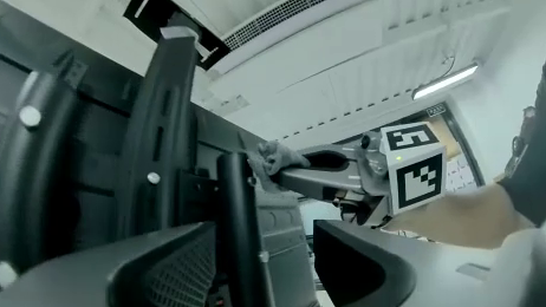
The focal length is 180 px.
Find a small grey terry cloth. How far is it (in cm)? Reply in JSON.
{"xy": [272, 156], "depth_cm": 20.3}
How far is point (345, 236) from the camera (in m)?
0.066
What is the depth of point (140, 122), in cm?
17.7
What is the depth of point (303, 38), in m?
1.280
